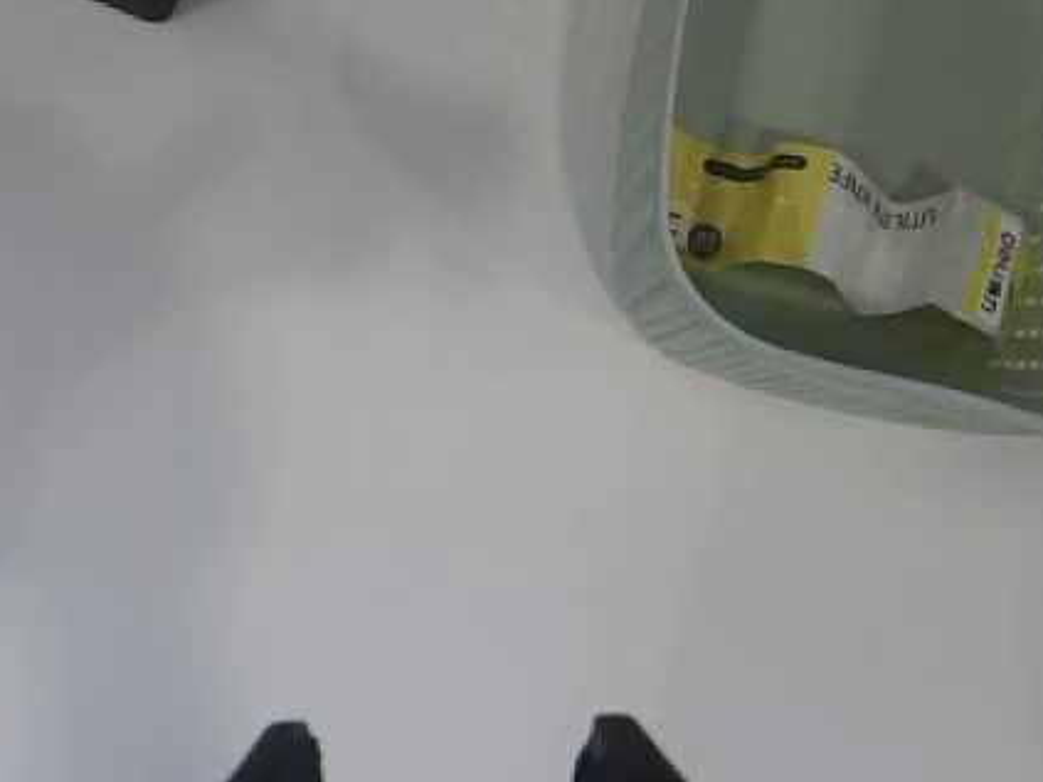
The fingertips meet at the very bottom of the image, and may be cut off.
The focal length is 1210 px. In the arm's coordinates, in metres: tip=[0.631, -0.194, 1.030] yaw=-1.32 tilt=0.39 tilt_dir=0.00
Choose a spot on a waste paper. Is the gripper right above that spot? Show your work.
Waste paper: at (842, 215)
Going straight down, the gripper lands at: (347, 548)
Error right in the image ≈ 0.147 m
Error up in the image ≈ 0.097 m
Image right, in the arm's axes = (cos(yaw), sin(yaw)) = (cos(-1.32), sin(-1.32)) = (0.248, -0.969)
Image up, in the arm's axes = (-sin(yaw), cos(yaw)) = (0.969, 0.248)
Move = error right × image right + error up × image up = 0.147 × (0.248, -0.969) + 0.097 × (0.969, 0.248) = (0.130, -0.118) m
New position = tip + move = (0.631, -0.194) + (0.130, -0.118) = (0.761, -0.312) m
Length of the move = √(0.130² + (-0.118)²) = 0.176 m
Lined up (within 0.02 m)? 0.176 ≥ 0.02, so no
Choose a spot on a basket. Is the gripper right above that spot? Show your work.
Basket: at (644, 304)
Going straight down, the gripper lands at: (347, 548)
Error right in the image ≈ 0.080 m
Error up in the image ≈ 0.068 m
Image right, in the arm's axes = (cos(yaw), sin(yaw)) = (cos(-1.32), sin(-1.32)) = (0.248, -0.969)
Image up, in the arm's axes = (-sin(yaw), cos(yaw)) = (0.969, 0.248)
Move = error right × image right + error up × image up = 0.080 × (0.248, -0.969) + 0.068 × (0.969, 0.248) = (0.086, -0.061) m
New position = tip + move = (0.631, -0.194) + (0.086, -0.061) = (0.717, -0.255) m
Length of the move = √(0.086² + (-0.061)²) = 0.105 m
Lined up (within 0.02 m)? 0.105 ≥ 0.02, so no
